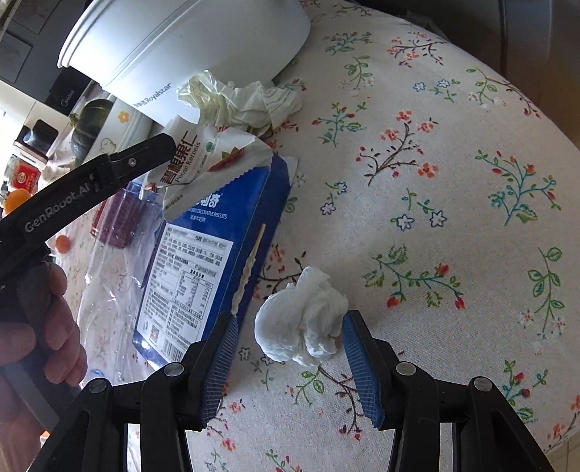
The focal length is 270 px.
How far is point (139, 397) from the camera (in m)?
0.06
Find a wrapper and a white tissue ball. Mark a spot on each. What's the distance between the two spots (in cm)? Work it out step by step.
Wrapper: pixel (213, 159), depth ≈ 16.6 cm
White tissue ball: pixel (300, 320), depth ≈ 11.5 cm
Offset across the image ≈ 10.6 cm
Depth offset = 16.6 - 11.5 = 5.1 cm
Total distance = √(offset across the image² + depth offset²) = √(10.6² + 5.1²) = 11.8 cm
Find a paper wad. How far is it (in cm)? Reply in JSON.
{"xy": [246, 101], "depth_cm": 17.1}
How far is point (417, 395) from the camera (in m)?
0.06
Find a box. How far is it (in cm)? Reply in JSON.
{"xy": [217, 254], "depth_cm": 15.8}
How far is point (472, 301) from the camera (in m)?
0.10
